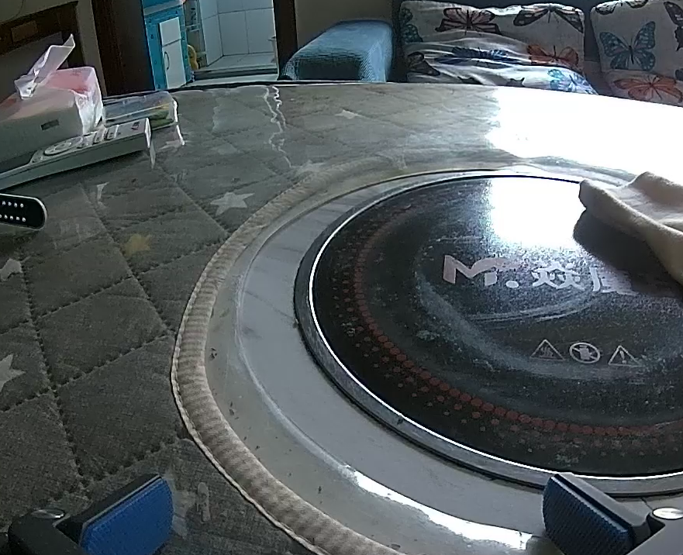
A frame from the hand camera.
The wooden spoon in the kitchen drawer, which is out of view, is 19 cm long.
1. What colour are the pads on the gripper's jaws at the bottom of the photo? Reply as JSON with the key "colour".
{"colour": "blue"}
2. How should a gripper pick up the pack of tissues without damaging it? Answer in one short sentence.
Grip it gently by its sides, without squeezing hard or pulling on the loose tissue at the top.
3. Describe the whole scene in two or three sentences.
A table with a grey quilted, star-patterned cover under a clear layer has a round black glass panel set into it, with a pale cloth-like item lying at the right. Tissues and a remote control sit at the left edge. Behind the table are a blue sofa armrest, butterfly-print cushions and a doorway to a tiled room.
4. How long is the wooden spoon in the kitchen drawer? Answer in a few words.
19 cm long
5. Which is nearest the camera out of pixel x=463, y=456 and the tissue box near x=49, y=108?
Pixel x=463, y=456 is closer.
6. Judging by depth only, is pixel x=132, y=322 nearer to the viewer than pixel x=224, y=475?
No.
